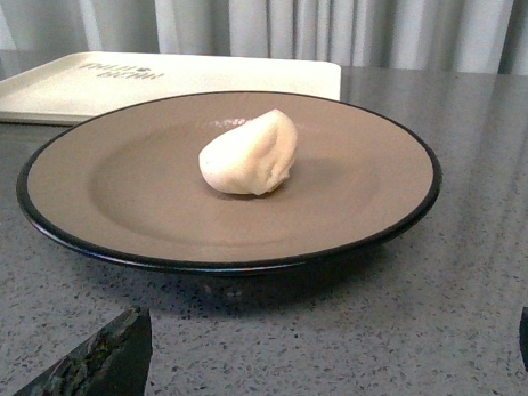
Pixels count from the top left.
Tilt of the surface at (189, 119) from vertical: 52 degrees
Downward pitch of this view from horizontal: 28 degrees
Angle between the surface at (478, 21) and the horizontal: 86 degrees
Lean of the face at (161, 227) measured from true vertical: 80 degrees
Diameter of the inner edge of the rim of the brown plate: 201 mm
